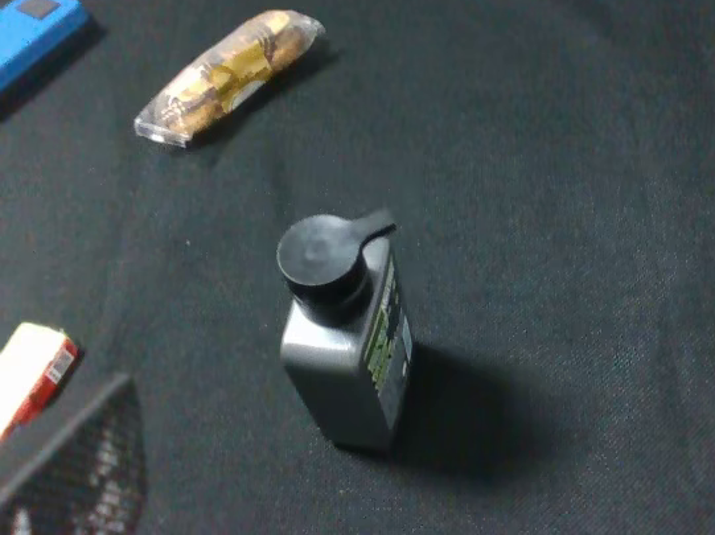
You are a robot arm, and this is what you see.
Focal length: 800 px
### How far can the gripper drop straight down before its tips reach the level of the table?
27.0 cm

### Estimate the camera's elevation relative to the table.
38.4 cm

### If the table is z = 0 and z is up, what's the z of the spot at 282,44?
2.4 cm

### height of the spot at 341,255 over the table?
13.4 cm

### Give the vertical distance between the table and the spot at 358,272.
12.6 cm

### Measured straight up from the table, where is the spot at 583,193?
0.0 cm

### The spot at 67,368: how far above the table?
0.0 cm

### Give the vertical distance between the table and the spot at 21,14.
2.1 cm

